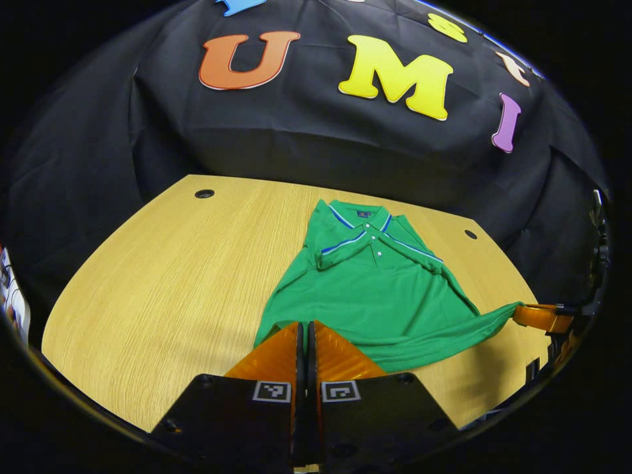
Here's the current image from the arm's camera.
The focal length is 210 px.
Can you estimate how far pixel (171, 263) is from pixel (299, 179) (m)? Use a full sentence. -> From pixel (299, 179) to pixel (171, 263) it is 0.447 metres.
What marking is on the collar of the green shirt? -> Blue and white stripes
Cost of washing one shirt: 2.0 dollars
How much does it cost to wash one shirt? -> Washing one shirt costs 2.0 dollars.
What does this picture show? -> A green collared shirt lies on a wooden table in front of a black curtain with colorful letters, while grippers with orange fingers reach toward it.
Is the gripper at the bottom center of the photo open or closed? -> The gripper looks closed, with its fingers nearly together.
distance from the wooden table near (164, 289) to pixel (415, 161) (m)? Tell me briefly. -> Straight-line distance, the wooden table near (164, 289) to pixel (415, 161): 0.685 metres.
How far does the camera sit from the wooden table near (164, 289) (m)? Use a full sentence. -> Relative to the camera, the wooden table near (164, 289) sits at a depth of 0.230 metres.
